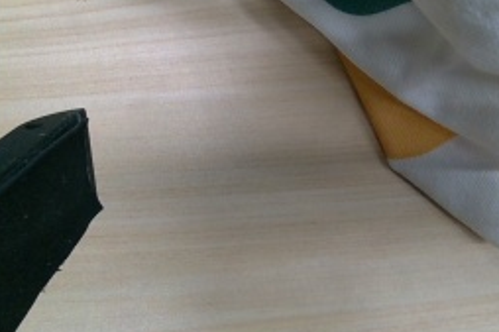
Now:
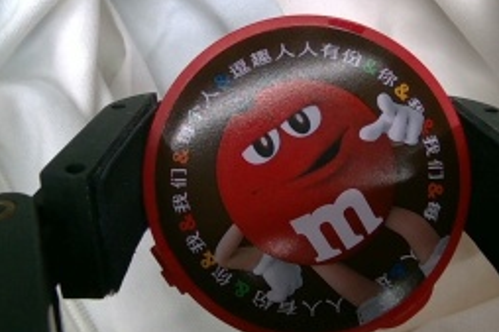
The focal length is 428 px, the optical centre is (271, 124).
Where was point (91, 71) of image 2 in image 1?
out of view
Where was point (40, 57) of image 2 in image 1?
out of view
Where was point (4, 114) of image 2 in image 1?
out of view
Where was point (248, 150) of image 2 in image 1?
out of view
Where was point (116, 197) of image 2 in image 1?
on the gripper
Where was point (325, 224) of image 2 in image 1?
out of view
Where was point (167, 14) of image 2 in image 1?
out of view
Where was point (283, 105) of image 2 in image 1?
out of view
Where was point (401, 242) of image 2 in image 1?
out of view
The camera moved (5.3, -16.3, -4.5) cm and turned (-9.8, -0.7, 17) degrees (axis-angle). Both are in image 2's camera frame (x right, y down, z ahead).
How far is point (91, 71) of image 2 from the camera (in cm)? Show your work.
Match in image 1: out of view, so can't triangulate
Depth by eye ≈ 16.8 cm
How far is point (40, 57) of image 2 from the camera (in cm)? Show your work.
Match in image 1: out of view, so can't triangulate
Depth by eye ≈ 16.6 cm
